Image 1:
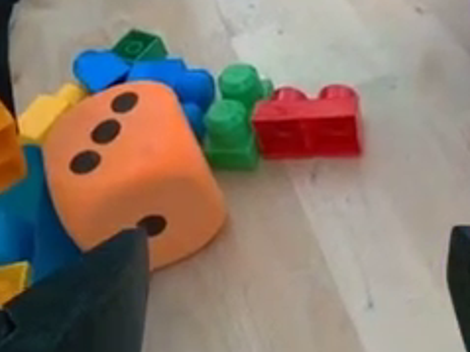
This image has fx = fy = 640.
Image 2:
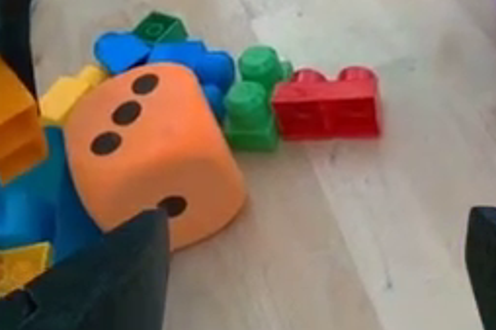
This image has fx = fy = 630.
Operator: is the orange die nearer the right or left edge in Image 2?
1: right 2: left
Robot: 2: left
